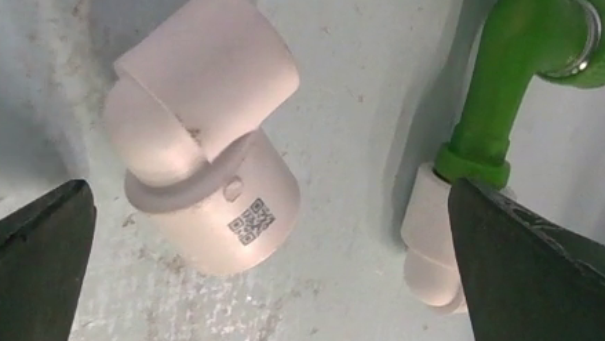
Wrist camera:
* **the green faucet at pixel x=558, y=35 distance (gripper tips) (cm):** 12.4
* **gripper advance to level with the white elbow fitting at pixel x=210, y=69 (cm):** 0.9
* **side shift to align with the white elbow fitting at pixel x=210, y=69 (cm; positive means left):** 1.3
